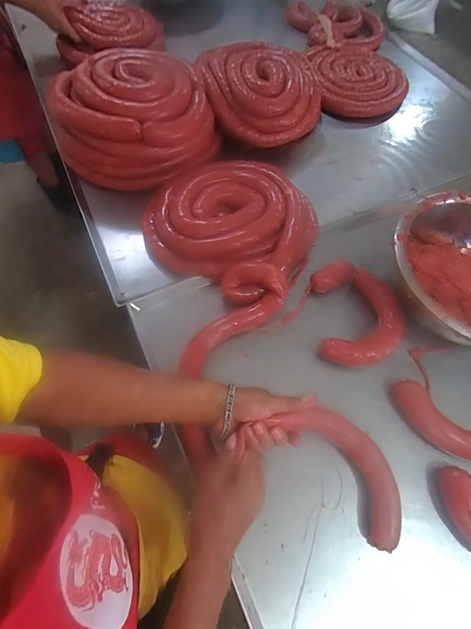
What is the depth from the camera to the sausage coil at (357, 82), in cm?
86.8
